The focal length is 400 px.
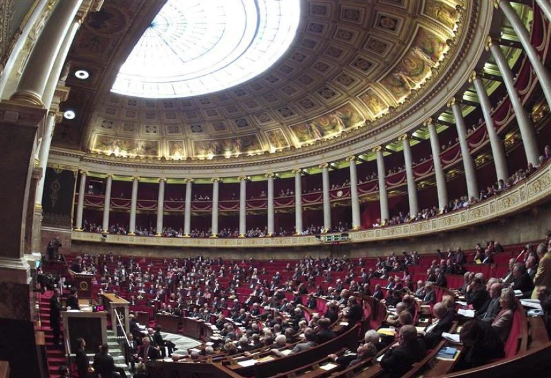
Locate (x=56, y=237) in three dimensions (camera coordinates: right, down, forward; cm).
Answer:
(-1556, 342, 2866)

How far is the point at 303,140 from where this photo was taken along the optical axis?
33.8m

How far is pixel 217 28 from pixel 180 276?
1682cm

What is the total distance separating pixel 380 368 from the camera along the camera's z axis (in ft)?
15.2

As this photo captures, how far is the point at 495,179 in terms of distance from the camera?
22.8 metres

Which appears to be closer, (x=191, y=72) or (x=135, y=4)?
(x=135, y=4)

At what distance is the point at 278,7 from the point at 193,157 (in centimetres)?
1722

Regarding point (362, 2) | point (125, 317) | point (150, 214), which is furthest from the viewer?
point (150, 214)

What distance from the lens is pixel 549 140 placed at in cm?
1784

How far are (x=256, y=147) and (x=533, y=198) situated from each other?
2564cm

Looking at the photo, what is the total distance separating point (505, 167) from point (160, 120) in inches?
1074

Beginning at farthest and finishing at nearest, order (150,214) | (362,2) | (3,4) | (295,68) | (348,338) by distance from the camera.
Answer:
(150,214) → (295,68) → (362,2) → (348,338) → (3,4)

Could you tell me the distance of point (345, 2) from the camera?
73.1ft

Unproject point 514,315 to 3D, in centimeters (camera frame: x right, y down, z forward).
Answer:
(297, 157, 502)

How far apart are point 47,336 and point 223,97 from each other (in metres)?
24.2

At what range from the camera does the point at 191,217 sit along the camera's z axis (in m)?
39.8

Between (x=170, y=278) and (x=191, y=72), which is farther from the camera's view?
(x=191, y=72)

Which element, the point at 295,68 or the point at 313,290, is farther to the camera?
the point at 295,68

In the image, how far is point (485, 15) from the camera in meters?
16.3

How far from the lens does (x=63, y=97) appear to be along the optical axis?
44.2 feet

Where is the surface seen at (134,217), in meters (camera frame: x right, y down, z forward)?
(-12.56, 2.50, 35.97)

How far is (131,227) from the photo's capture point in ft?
116

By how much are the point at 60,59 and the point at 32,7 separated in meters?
3.65
